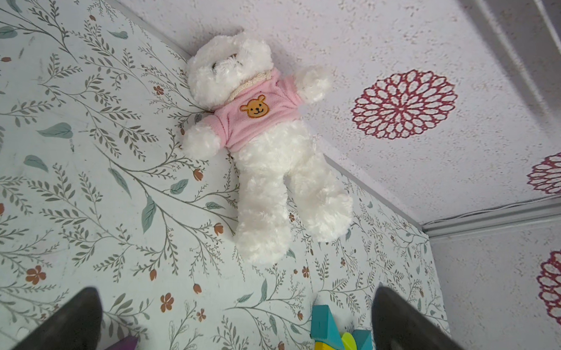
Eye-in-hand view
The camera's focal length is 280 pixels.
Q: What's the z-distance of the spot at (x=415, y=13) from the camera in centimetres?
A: 40
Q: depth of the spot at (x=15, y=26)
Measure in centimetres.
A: 26
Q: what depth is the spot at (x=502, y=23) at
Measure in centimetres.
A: 41
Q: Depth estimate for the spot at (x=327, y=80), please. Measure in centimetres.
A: 36
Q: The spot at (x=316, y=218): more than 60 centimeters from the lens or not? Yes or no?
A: No.
